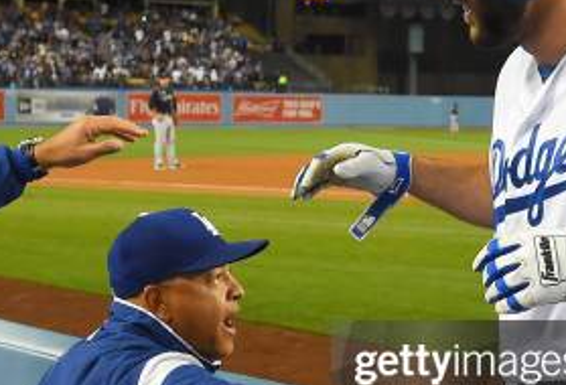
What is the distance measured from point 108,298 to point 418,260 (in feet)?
11.8

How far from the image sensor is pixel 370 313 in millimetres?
9934

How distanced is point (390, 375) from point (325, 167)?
2.59ft

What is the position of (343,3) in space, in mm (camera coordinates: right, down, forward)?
(3336, -10456, 68352)

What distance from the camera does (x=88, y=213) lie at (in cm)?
1674

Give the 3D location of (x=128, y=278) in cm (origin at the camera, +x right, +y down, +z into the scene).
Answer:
(-36, 20, 282)

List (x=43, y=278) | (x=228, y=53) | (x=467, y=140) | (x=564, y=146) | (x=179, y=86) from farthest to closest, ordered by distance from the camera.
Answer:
(x=228, y=53) → (x=179, y=86) → (x=467, y=140) → (x=43, y=278) → (x=564, y=146)

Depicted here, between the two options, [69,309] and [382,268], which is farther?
[382,268]

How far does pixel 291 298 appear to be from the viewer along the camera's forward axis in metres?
10.7

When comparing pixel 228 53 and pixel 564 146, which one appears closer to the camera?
pixel 564 146

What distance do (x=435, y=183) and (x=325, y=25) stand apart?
65388mm

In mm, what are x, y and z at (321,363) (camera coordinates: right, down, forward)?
(262, 1167, 8322)

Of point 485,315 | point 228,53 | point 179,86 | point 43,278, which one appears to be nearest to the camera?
point 485,315

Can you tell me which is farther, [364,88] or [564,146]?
[364,88]

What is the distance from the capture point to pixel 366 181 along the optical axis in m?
3.23

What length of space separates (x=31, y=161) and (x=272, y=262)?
28.6 ft

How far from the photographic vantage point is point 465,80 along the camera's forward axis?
6268cm

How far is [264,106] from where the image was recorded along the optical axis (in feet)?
150

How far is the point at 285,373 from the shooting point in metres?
7.97

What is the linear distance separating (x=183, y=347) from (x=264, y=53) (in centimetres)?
5911

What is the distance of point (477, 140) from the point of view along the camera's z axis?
36.5 m

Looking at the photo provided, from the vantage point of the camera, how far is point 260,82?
53.2 meters

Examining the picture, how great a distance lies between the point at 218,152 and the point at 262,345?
68.0ft
